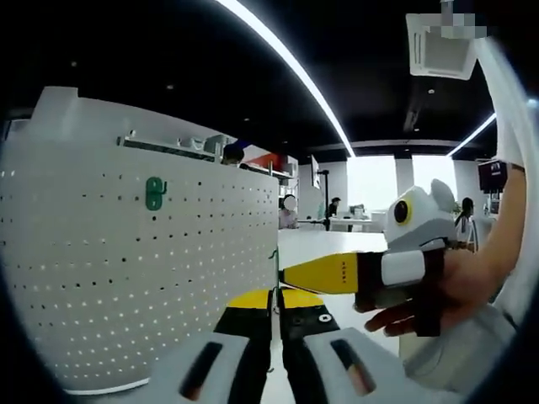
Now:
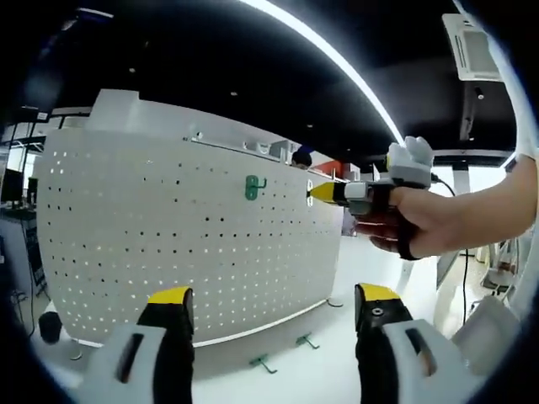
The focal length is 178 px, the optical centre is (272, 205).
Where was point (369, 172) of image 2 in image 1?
[307, 164]
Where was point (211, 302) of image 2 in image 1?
[136, 338]
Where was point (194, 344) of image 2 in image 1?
[139, 382]
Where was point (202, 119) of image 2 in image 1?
[136, 115]
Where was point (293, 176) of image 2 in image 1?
[208, 175]
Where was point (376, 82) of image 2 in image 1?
[319, 74]
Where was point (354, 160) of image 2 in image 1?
[292, 152]
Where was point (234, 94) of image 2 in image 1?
[170, 88]
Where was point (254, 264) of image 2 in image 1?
[173, 289]
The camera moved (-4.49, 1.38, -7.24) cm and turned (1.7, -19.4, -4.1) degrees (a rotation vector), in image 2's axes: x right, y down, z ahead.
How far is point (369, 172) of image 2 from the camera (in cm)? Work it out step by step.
Same point in image 1: (307, 164)
Lens distortion: too large to triangulate
Depth by eye ≈ 483.5 cm
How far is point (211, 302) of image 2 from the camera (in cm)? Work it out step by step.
Same point in image 1: (136, 338)
Lens distortion: too large to triangulate
Depth by eye ≈ 27.0 cm
